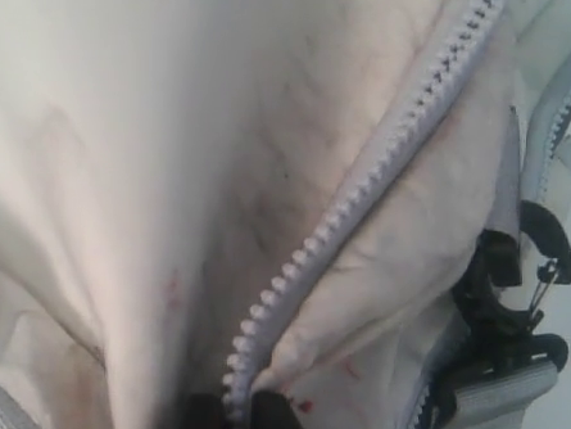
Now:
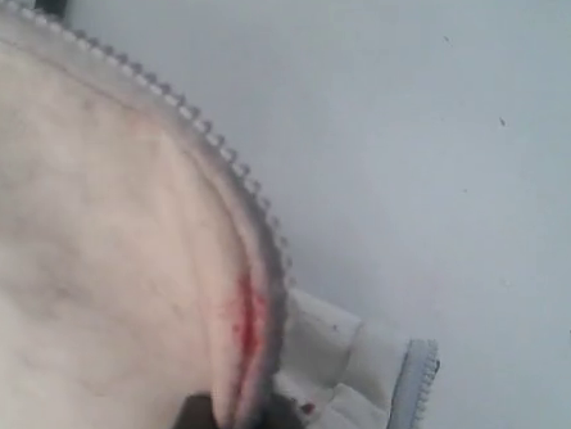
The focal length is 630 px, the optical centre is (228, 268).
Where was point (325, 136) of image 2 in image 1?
out of view
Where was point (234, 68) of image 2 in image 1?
out of view
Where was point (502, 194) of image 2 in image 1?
out of view
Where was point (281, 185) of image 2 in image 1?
out of view
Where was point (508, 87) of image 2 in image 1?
out of view
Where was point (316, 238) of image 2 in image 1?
out of view
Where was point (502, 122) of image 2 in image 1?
out of view
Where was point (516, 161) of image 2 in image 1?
out of view
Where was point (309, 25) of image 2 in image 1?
out of view
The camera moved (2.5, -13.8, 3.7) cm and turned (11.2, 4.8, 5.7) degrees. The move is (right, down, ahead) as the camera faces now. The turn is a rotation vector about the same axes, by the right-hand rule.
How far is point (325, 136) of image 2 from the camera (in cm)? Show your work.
Same point in image 1: out of view, so can't triangulate
Estimated depth ≈ 33.7 cm
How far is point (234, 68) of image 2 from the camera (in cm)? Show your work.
Same point in image 1: out of view, so can't triangulate
Estimated depth ≈ 33.2 cm
